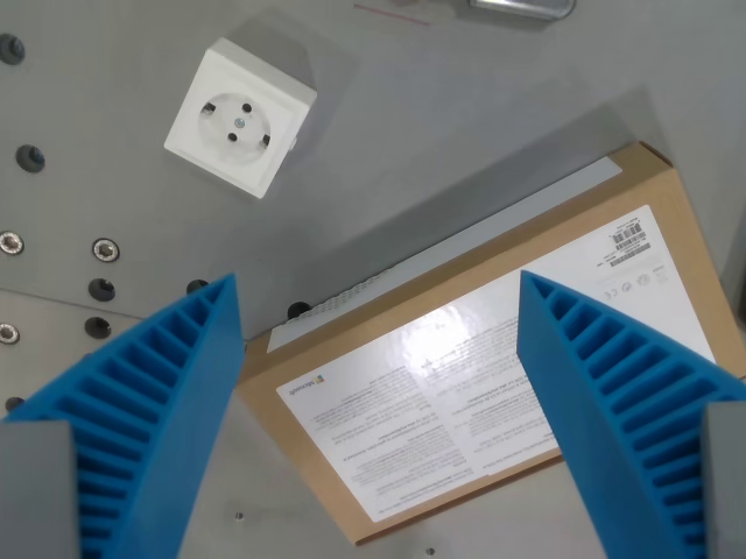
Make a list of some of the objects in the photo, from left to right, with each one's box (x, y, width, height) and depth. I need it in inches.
silver metal object: [0, 231, 24, 24]; 18.5 in
silver metal object: [0, 323, 20, 22]; 19.6 in
silver metal object: [92, 239, 28, 24]; 18.6 in
white power socket: [164, 38, 153, 160]; 15.8 in
brown cardboard box: [238, 144, 508, 400]; 15.5 in

